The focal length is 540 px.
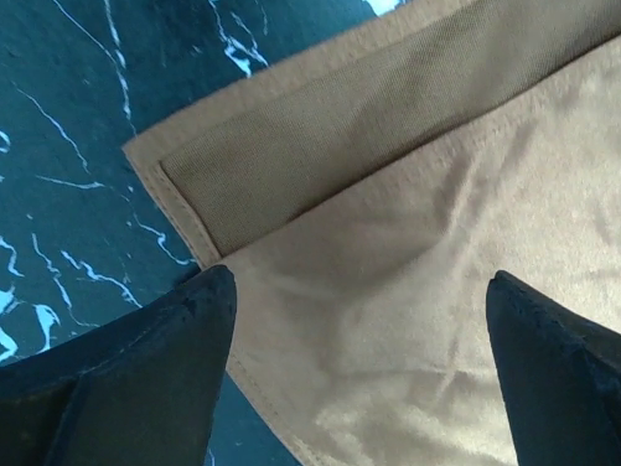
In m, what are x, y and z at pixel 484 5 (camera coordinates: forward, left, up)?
(0.143, -0.049, 0.064)

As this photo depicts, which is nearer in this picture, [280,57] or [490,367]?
[280,57]

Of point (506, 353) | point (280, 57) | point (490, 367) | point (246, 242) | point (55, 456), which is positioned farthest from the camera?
point (490, 367)

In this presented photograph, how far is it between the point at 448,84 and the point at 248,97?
58 millimetres

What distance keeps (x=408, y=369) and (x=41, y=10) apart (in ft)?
0.531

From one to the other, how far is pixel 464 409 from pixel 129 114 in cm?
16.4

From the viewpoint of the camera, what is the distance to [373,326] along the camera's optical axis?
0.190 m

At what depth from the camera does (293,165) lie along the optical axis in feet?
0.528

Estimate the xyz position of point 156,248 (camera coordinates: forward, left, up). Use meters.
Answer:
(0.171, 0.047, -0.005)

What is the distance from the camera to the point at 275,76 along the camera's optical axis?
14.9cm

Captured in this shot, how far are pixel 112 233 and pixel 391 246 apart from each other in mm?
86

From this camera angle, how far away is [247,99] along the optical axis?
0.151m

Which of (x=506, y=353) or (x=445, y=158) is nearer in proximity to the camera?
(x=506, y=353)

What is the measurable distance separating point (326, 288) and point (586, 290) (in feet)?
0.326

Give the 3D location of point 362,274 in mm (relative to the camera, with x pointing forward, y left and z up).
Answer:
(180, -18, -14)

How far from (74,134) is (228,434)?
12.2cm

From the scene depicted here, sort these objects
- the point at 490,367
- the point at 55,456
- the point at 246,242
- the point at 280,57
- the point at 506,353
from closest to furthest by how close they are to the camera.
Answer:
the point at 55,456
the point at 506,353
the point at 280,57
the point at 246,242
the point at 490,367

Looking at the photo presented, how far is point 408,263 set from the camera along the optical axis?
0.179m

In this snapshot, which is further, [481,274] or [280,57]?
[481,274]

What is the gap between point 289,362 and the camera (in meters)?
0.194

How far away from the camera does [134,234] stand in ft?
0.551

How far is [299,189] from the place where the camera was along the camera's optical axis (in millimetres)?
165

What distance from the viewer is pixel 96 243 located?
0.168 m
